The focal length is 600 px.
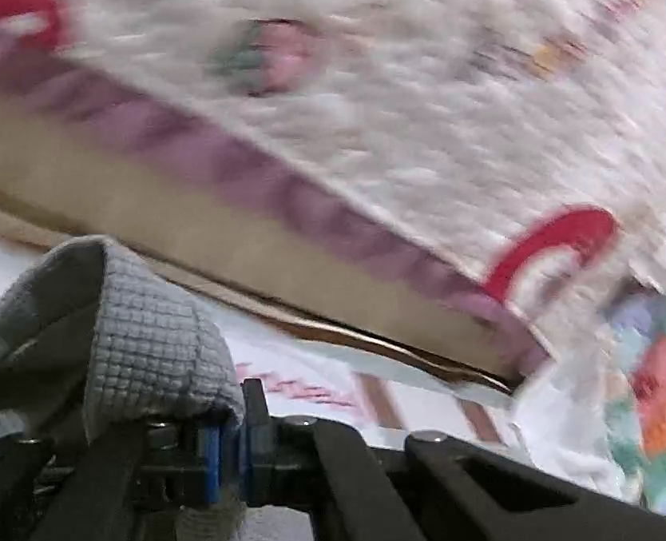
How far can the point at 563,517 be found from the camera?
71 mm

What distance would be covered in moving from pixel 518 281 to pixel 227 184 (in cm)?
34.3

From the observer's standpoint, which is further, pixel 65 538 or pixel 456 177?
pixel 456 177

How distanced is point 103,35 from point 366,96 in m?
0.213

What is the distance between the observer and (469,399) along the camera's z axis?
72.0 cm

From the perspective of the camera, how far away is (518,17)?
18.77 inches

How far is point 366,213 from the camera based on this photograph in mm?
540

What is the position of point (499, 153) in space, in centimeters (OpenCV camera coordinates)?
(16.7, -11.2, 56.3)

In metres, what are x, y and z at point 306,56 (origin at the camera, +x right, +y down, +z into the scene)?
(-0.016, -0.160, 0.425)

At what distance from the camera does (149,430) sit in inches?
3.99

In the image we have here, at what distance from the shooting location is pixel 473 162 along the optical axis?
55.8 centimetres

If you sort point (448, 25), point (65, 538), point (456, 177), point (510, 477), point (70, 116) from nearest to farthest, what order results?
point (65, 538), point (510, 477), point (70, 116), point (448, 25), point (456, 177)

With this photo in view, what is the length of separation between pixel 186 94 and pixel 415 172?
22.7 centimetres

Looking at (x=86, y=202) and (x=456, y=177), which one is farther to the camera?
(x=456, y=177)

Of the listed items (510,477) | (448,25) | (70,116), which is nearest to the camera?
(510,477)

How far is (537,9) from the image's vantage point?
1.574 ft

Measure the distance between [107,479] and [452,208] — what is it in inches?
21.21

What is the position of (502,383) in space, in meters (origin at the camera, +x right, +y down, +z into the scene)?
(0.255, 0.164, 0.843)

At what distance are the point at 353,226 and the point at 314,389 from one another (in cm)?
15.2

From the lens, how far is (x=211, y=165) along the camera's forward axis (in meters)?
0.450

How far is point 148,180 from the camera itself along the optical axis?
445 millimetres

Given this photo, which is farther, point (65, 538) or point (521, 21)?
point (521, 21)

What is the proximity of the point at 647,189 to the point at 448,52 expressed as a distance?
39.8 cm
